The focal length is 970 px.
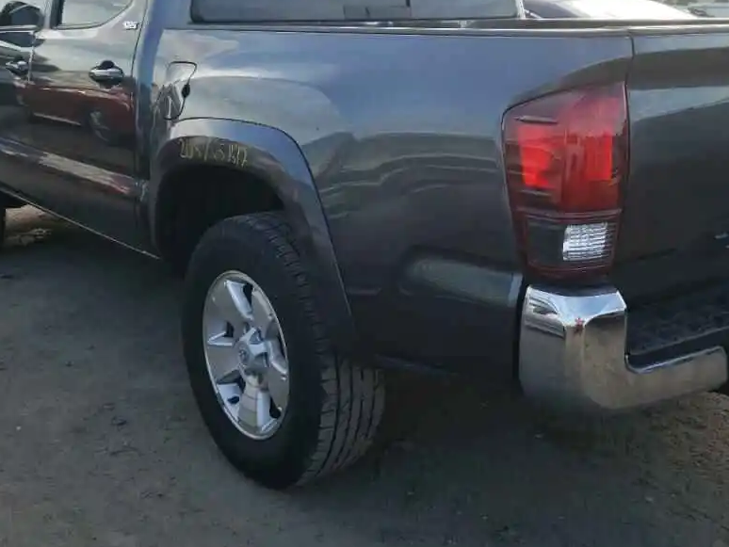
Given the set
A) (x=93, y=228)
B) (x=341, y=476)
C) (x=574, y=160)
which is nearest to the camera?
(x=574, y=160)

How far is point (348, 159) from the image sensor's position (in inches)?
102

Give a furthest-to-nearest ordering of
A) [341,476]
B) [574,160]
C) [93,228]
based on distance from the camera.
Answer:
[93,228] → [341,476] → [574,160]

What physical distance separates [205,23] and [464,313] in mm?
1678

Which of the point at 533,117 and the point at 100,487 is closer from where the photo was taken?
the point at 533,117

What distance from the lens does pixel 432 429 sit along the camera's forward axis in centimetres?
363

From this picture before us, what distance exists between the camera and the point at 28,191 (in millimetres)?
4740

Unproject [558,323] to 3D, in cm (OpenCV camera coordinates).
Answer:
(44, 11, 219)

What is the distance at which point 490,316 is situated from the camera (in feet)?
7.67

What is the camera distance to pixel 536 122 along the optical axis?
217 centimetres

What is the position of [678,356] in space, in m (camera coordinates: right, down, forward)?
(0.77, 0.20, 2.36)

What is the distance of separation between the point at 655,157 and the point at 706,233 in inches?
13.0

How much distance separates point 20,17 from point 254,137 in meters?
2.25

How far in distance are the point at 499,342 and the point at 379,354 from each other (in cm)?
46

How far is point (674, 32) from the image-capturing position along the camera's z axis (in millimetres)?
2239

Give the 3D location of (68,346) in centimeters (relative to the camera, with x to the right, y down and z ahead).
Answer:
(-136, 34, 461)

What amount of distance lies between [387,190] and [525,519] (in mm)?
1194

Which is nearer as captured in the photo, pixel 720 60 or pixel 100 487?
pixel 720 60

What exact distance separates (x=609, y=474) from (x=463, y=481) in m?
0.50

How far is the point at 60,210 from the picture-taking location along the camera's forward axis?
4518 millimetres

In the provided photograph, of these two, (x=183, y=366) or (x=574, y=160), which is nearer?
(x=574, y=160)

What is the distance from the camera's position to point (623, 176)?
218cm

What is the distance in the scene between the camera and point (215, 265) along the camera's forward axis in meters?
3.20
